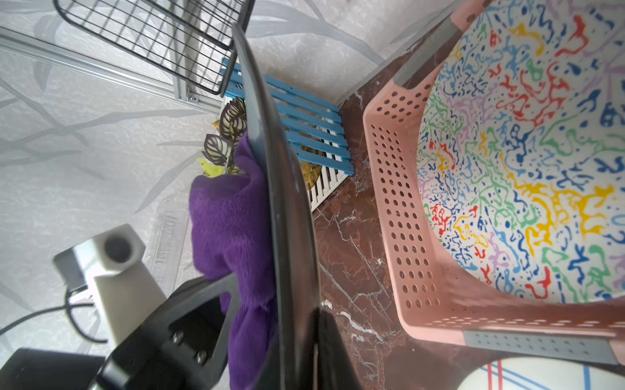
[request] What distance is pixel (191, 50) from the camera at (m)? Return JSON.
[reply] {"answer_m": 0.492}
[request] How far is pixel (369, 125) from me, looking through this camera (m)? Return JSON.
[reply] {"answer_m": 0.342}
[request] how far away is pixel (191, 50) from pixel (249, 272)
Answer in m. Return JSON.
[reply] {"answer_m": 0.548}
